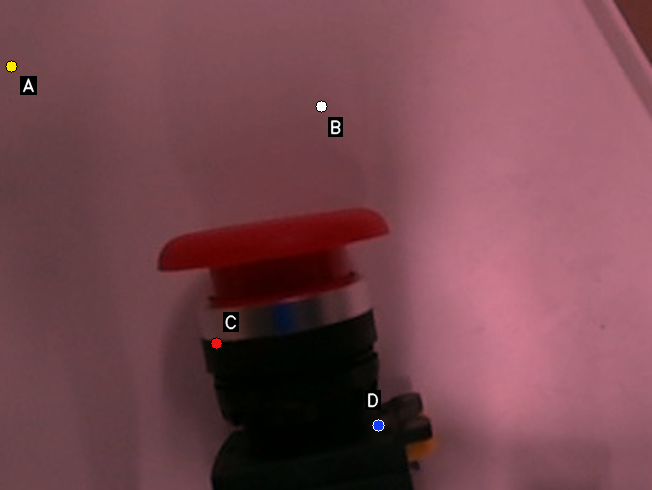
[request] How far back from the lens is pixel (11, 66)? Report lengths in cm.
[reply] 16.7 centimeters
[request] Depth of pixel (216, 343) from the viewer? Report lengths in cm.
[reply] 13.7 centimeters
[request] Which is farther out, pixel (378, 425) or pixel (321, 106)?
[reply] pixel (321, 106)
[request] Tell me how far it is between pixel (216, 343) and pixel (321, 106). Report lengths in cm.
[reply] 5.3 centimeters
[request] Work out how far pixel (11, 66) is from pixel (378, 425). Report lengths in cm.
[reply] 9.9 centimeters
